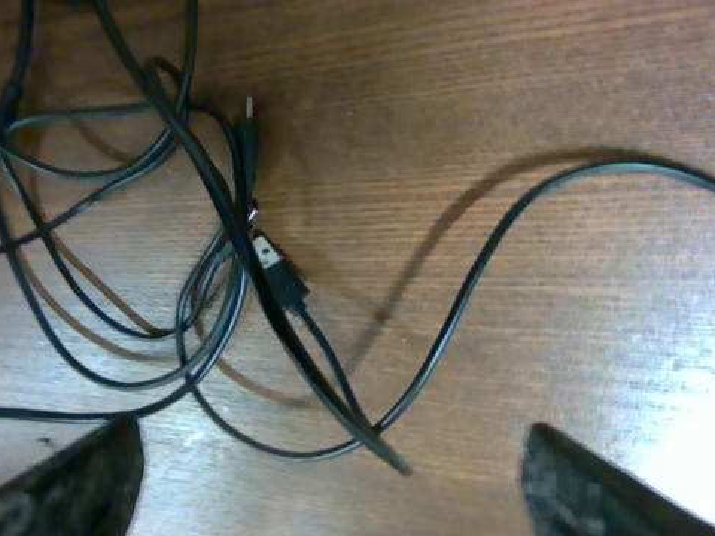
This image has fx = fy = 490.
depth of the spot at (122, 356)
0.225 m
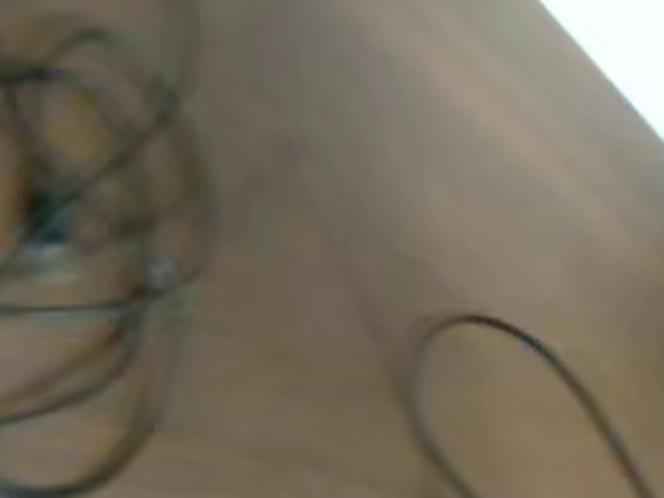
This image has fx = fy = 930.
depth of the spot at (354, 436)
0.437 m
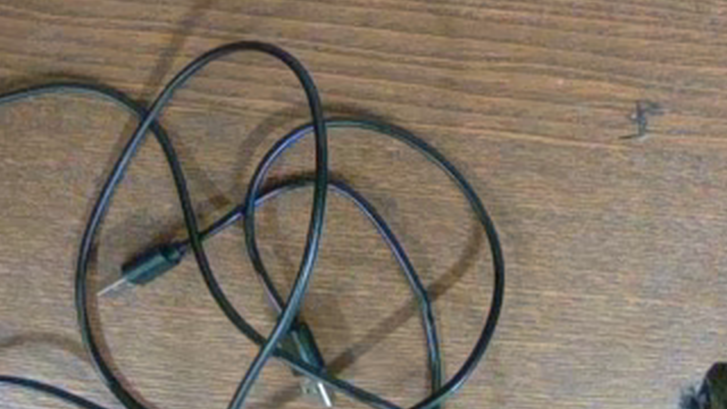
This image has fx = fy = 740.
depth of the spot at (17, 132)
0.272 m
